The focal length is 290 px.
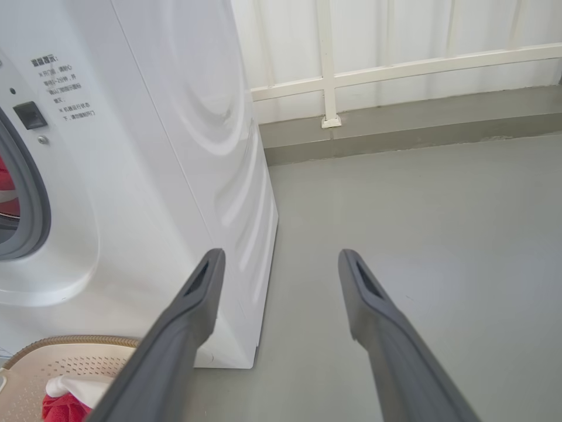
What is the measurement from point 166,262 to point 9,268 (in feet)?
0.919

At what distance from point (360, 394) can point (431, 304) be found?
23.3cm

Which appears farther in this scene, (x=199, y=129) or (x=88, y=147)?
(x=199, y=129)

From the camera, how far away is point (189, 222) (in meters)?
0.325

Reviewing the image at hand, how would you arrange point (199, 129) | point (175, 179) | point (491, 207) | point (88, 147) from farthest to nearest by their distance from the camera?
point (491, 207) > point (199, 129) > point (175, 179) > point (88, 147)

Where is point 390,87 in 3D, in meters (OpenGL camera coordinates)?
(0.442, 0.500, -1.219)

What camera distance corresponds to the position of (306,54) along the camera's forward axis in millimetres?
1138

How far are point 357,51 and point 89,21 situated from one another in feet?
3.611

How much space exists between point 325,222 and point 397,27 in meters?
0.767

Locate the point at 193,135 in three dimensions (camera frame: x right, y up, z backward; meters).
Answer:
(-0.108, 0.093, -0.356)

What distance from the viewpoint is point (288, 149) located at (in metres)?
1.120

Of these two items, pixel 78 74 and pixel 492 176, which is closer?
pixel 78 74

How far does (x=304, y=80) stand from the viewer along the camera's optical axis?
3.704 ft

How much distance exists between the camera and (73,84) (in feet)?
0.721

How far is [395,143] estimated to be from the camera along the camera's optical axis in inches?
42.21

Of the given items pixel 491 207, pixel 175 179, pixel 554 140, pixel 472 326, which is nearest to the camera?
pixel 175 179

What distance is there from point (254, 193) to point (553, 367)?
59.8 cm

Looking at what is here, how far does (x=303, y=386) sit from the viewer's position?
0.477 meters

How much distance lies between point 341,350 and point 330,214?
0.417 metres

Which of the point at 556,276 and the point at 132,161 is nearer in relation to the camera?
the point at 132,161

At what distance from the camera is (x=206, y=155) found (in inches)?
15.33

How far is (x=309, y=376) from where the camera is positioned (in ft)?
1.609

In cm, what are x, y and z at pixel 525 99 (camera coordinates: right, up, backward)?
(88.8, 40.3, -107.6)
